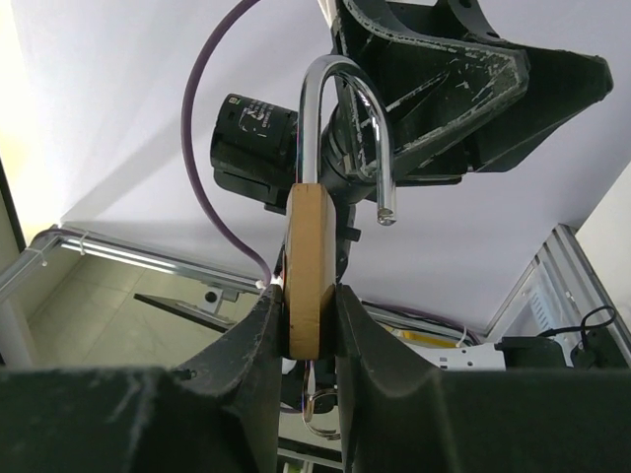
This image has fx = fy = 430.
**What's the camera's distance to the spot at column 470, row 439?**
3.1 cm

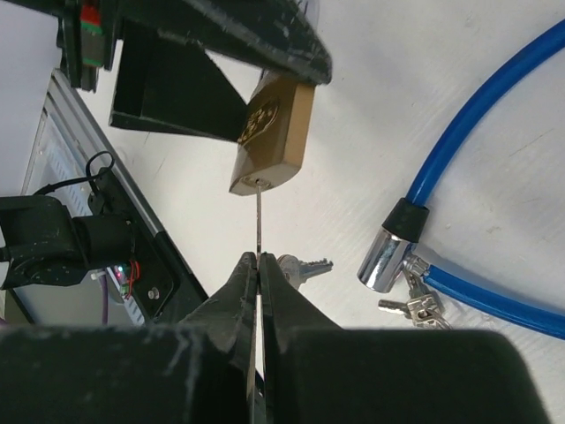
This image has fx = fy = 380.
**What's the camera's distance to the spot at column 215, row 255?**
37.1 cm

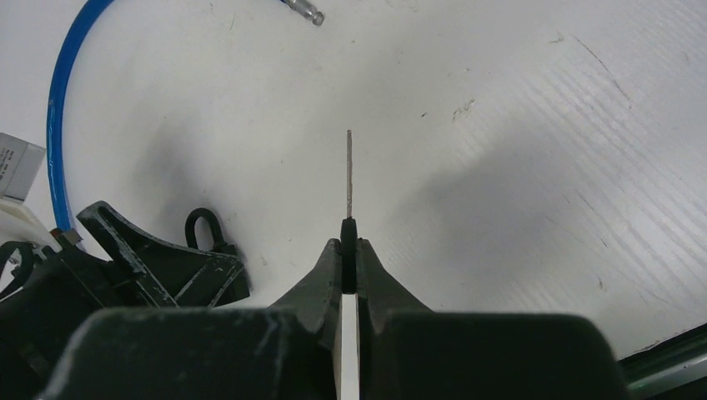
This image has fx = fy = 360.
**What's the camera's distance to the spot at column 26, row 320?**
18.2 cm

